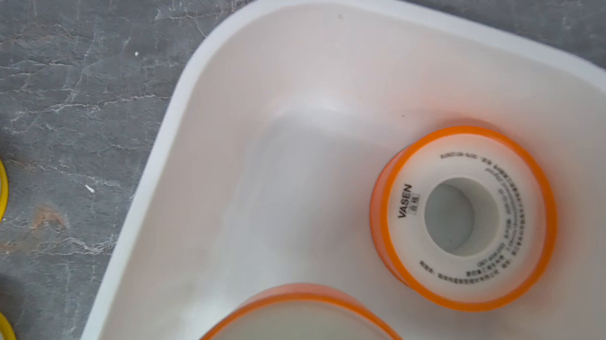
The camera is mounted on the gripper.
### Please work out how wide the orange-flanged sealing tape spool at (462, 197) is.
2.8 inches.

